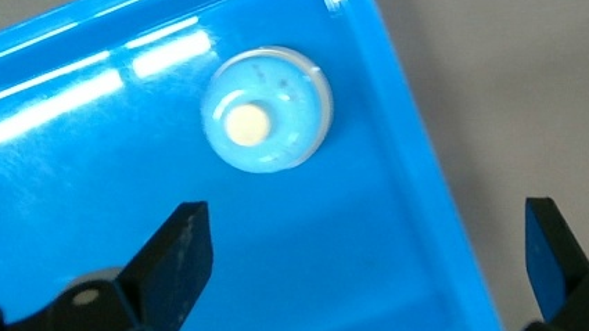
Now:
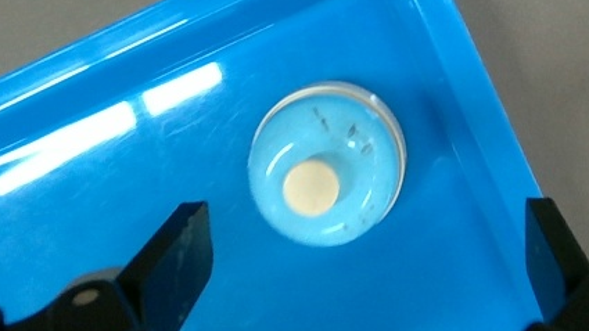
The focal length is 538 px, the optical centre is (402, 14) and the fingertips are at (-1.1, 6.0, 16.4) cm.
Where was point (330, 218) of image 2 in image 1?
[262, 149]
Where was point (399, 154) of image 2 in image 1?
[323, 107]
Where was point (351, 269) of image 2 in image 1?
[282, 196]
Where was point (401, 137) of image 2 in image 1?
[329, 94]
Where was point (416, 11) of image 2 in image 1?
out of view
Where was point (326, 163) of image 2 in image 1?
[260, 107]
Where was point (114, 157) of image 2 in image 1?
[98, 98]
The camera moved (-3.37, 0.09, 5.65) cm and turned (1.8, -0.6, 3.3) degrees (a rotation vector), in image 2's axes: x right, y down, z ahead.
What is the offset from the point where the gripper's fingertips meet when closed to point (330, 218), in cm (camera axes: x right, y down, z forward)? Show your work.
Match in image 1: (262, 149)
Lens distortion: small
Without the rotation = (262, 149) rotated by (-1.8, 0.6, -3.3) degrees = (275, 174)
Parallax in x = 275 - 330 = -55 px
Pixels from centre = 275 - 402 = -127 px
Depth = (focal length * move right - pixels from centre * move ahead) / parallax = (538 * (-3.37) - (-127) * 5.65) / (-55) = (-1813.06 - (-717.55)) / (-55) = -1095.51 / (-55) = 19.9 cm
Right of the camera = (x - centre x) * depth / focal length = (330 - 402) * 19.9 / 538 = -2.7 cm
Down from the camera = (y - centre y) * depth / focal length = (218 - 14) * 19.9 / 538 = 7.5 cm
From the fingertips = (right, down, depth) - fingertips = (-2.7, 7.5, 19.9) - (-1.1, 6.0, 16.4) = (-1.6, 1.5, 3.5) cm
Between the fingers? no
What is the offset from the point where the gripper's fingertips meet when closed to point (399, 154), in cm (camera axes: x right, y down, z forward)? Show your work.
Match in image 1: (323, 107)
Lens distortion: small
Without the rotation = (323, 107) rotated by (-1.8, 0.6, -3.3) degrees = (334, 129)
Parallax in x = 334 - 399 = -65 px
Pixels from centre = 334 - 402 = -68 px
Depth = (focal length * move right - pixels from centre * move ahead) / parallax = (538 * (-3.37) - (-68) * 5.65) / (-65) = (-1813.06 - (-384.2)) / (-65) = -1428.86 / (-65) = 22.0 cm
Right of the camera = (x - centre x) * depth / focal length = (399 - 402) * 22.0 / 538 = -0.1 cm
Down from the camera = (y - centre y) * depth / focal length = (154 - 14) * 22.0 / 538 = 5.7 cm
From the fingertips = (right, down, depth) - fingertips = (-0.1, 5.7, 22.0) - (-1.1, 6.0, 16.4) = (1.0, -0.3, 5.6) cm
Between the fingers? no
